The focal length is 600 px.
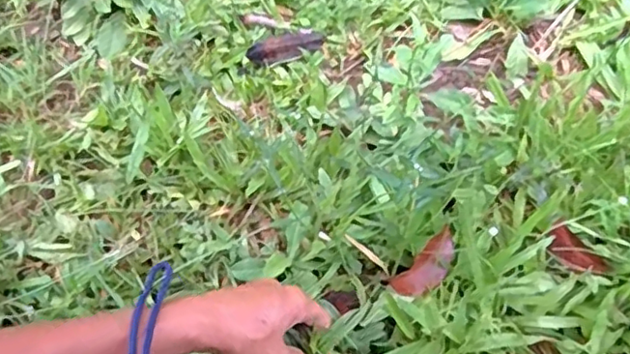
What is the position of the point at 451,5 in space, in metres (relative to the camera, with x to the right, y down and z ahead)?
(0.165, -0.208, 0.734)

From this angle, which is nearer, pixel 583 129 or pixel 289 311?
pixel 289 311

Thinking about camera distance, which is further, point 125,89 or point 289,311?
point 125,89

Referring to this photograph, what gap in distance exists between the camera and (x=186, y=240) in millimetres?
602

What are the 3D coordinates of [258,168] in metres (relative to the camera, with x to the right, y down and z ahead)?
(-0.060, -0.009, 0.635)

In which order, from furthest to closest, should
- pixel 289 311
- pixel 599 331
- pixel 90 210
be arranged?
1. pixel 90 210
2. pixel 599 331
3. pixel 289 311

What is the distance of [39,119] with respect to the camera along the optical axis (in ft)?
2.22

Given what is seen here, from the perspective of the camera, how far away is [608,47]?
705 millimetres

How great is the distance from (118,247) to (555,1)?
577 mm

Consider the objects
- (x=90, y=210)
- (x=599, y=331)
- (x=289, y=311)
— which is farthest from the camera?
(x=90, y=210)

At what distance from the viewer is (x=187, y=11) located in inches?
29.22

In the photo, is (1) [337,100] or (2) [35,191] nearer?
(2) [35,191]

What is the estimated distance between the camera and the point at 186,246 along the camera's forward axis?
1.967 feet

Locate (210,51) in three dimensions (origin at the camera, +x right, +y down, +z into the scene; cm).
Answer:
(-12.5, -14.9, 71.0)

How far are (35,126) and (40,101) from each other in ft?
0.12

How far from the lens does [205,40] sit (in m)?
0.72

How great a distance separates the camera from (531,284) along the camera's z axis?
22.58 inches

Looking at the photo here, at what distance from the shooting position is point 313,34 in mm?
707

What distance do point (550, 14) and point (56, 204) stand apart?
60.9 cm

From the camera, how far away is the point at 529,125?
65.0 cm

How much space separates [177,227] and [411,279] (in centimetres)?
23.5

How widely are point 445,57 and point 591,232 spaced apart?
260mm

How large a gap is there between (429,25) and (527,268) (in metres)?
0.30
